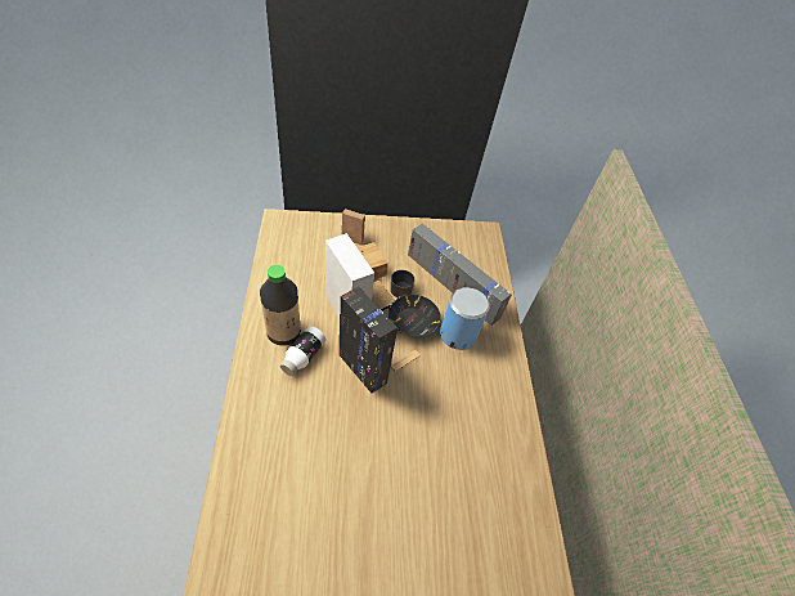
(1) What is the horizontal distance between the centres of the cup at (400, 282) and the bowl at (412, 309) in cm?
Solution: 9.1 cm.
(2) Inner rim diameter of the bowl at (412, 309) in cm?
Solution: 10.2 cm.
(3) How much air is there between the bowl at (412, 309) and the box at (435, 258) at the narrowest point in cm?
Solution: 7.2 cm.
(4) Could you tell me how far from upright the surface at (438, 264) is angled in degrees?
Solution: 0°.
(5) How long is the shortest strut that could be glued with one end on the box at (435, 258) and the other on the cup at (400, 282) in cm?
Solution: 5.7 cm.
